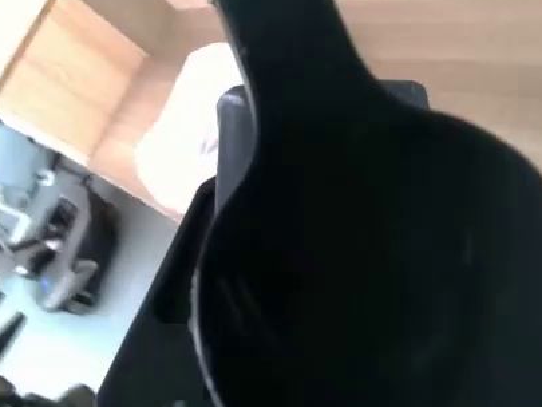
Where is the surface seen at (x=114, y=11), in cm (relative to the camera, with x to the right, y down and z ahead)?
(-37.2, -45.6, 102.6)

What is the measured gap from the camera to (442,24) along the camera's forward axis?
0.639 metres

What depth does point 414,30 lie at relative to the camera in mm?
665

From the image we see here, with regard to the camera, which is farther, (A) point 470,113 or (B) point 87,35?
(B) point 87,35

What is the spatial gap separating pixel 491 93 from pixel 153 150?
21.72 inches

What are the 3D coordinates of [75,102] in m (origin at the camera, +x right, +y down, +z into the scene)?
(-0.479, -0.247, 1.054)

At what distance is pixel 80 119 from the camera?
3.534 feet

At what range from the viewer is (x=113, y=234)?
2069mm

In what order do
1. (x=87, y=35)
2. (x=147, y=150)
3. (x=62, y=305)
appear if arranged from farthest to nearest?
(x=62, y=305) > (x=87, y=35) > (x=147, y=150)

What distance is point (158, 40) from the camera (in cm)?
111.4

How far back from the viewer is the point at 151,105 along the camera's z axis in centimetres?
100.1

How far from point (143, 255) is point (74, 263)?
0.300m

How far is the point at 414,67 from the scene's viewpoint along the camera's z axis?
0.632 metres

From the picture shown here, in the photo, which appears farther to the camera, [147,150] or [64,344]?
[64,344]

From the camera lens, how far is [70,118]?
106.0 centimetres

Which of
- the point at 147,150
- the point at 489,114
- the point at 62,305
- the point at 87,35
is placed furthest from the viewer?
the point at 62,305

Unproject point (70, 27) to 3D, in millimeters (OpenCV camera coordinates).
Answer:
(-463, -406, 994)

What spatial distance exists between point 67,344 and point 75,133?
4.150 feet

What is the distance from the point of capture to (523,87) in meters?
0.526

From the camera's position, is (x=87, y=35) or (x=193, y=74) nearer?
(x=193, y=74)

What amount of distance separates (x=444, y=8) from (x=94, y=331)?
5.963 feet

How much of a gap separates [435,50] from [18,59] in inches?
34.05

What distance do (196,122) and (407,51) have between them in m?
0.388
